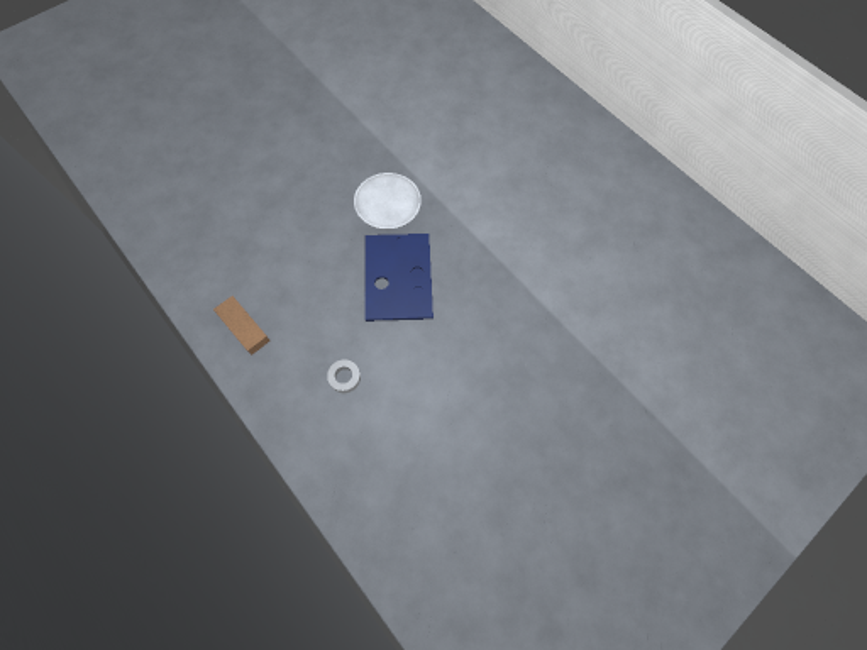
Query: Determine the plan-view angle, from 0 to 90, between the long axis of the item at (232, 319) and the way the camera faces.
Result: 45°
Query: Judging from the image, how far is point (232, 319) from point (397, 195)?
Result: 42.0 centimetres
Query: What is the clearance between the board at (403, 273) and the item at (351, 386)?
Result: 8.8 centimetres
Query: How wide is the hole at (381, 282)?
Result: 2.8 centimetres
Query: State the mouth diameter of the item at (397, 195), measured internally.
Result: 13.1 centimetres
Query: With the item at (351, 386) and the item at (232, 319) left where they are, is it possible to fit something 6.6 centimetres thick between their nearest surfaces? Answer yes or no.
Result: yes
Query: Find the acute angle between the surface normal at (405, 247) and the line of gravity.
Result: 0°
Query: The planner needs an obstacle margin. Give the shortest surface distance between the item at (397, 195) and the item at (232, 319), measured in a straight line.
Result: 29.4 centimetres
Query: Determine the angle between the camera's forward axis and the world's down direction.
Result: 22°
